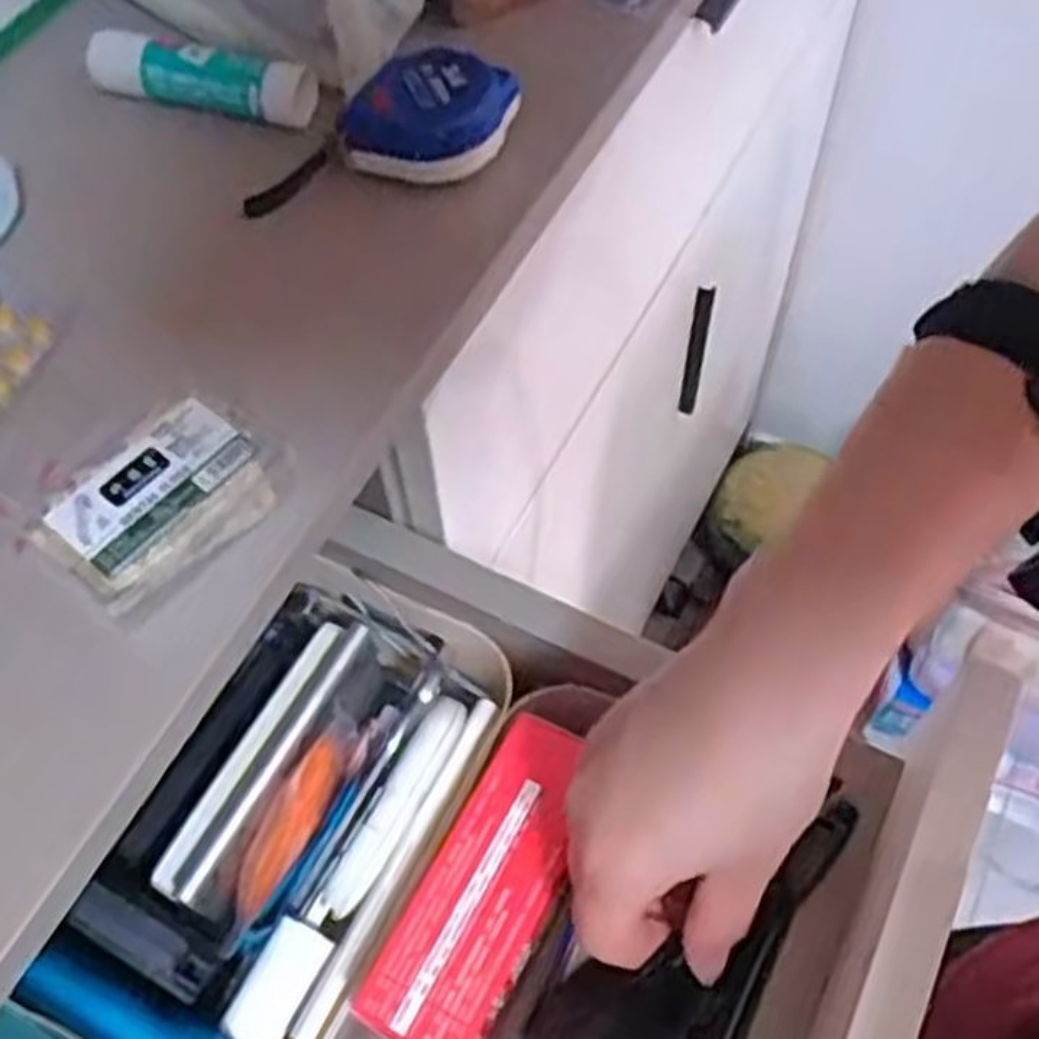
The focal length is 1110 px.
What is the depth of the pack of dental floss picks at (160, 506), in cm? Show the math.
Edges: (78, 580), (264, 435)
Actual size ~ 7.7 cm
Apparent size = sqrt((264 - 78)**2 + (580 - 435)**2) = 236 px
Depth = focal length * actual size / apparent size = 1110 * 7.7 / 236 = 36.2 cm
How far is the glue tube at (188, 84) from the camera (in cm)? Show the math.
Edges: (86, 54), (318, 101)
Actual size ~ 9.8 cm
Apparent size = sqrt((318 - 86)**2 + (101 - 54)**2) = 237 px
Depth = focal length * actual size / apparent size = 1110 * 9.8 / 237 = 45.9 cm
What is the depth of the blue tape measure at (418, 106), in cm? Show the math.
Edges: (340, 115), (517, 115)
Actual size ~ 7.0 cm
Apparent size = 517 - 340 = 177 px
Depth = focal length * actual size / apparent size = 1110 * 7.0 / 177 = 43.9 cm
